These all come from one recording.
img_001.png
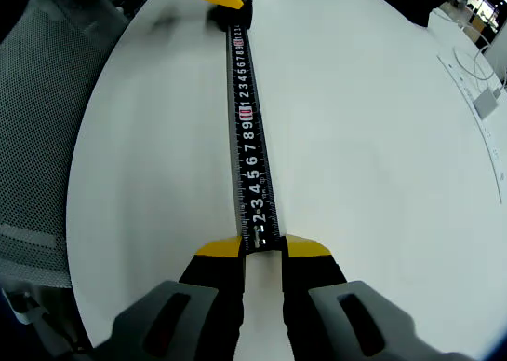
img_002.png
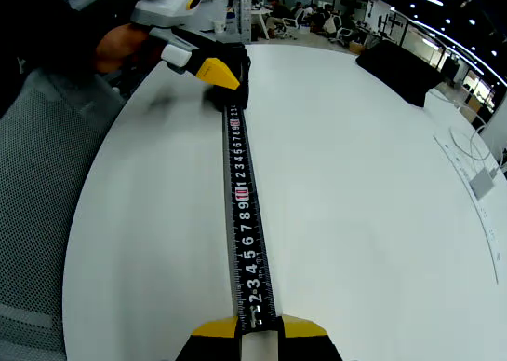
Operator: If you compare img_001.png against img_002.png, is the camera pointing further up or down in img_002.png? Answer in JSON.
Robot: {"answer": "up"}
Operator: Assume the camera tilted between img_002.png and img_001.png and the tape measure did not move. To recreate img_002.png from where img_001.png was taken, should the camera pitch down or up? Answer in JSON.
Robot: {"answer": "up"}
